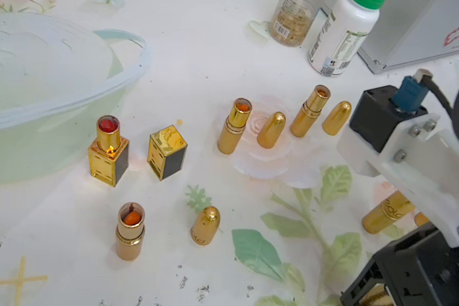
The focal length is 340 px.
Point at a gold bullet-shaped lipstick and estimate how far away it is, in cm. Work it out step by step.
Pixel: (317, 100)
Edges: (295, 136), (324, 86)
Span in pixels = sqrt((324 - 295)^2 + (136 - 86)^2) = 58 px
Real span: about 5.8 cm
Depth = focal length * real span / span in pixels = 340 * 5.8 / 58 = 34.0 cm
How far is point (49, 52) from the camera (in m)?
0.351
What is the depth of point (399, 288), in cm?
17.8
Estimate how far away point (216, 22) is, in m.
0.446
